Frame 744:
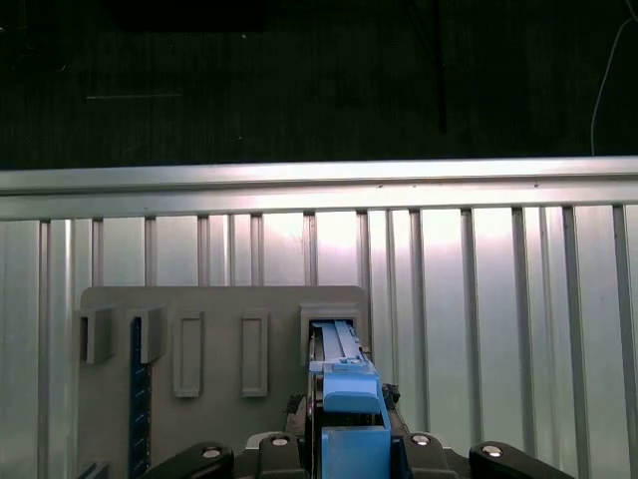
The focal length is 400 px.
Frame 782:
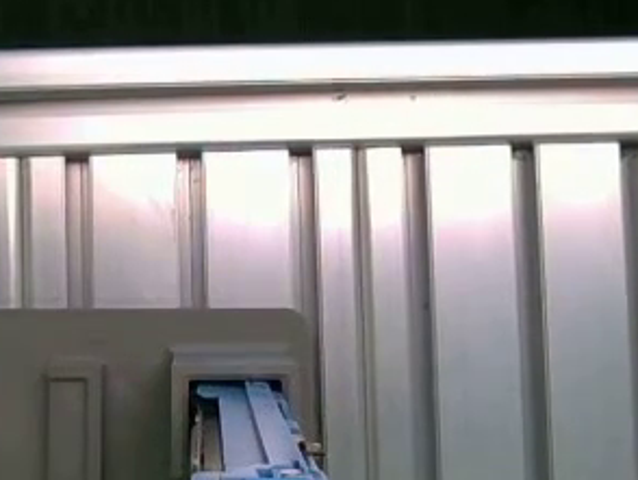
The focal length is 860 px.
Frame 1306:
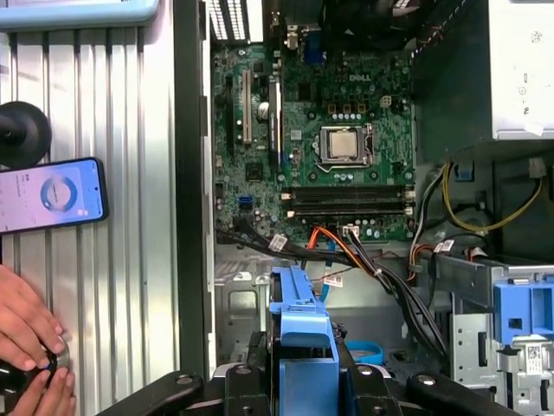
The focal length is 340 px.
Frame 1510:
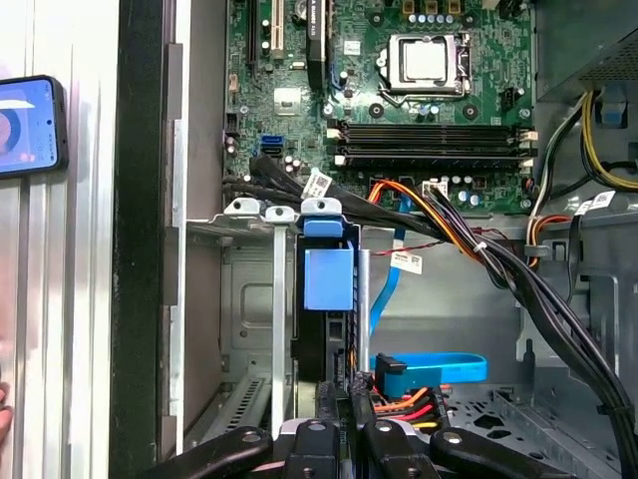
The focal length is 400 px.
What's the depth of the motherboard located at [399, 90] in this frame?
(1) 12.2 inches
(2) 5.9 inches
1
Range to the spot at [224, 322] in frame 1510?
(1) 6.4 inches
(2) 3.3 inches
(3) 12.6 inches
3
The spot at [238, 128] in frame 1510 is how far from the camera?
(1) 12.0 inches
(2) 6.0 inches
1
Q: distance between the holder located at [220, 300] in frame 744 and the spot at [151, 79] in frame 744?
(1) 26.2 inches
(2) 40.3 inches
2
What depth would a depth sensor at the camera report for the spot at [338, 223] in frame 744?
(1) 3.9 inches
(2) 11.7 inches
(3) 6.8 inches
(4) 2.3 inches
2
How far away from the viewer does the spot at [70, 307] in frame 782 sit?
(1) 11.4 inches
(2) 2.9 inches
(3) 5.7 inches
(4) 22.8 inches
1
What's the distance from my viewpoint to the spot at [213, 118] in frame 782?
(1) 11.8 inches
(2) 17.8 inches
1
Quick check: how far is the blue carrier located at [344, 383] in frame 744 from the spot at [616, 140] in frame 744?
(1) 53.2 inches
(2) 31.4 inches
1
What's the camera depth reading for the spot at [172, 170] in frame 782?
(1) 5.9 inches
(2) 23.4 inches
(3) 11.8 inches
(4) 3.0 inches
3
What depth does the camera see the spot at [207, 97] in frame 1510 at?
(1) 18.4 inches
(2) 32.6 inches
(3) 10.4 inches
3
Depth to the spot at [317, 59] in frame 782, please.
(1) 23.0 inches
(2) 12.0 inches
2
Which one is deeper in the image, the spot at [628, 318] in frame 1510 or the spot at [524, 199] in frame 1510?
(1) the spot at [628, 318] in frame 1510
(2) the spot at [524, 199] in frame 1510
2
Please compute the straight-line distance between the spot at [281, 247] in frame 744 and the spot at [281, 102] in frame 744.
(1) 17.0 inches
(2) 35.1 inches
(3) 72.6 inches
2
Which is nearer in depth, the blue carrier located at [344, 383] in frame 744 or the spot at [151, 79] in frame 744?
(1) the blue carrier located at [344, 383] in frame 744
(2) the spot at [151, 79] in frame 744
1
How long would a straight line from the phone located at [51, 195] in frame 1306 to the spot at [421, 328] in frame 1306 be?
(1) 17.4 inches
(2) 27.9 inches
1
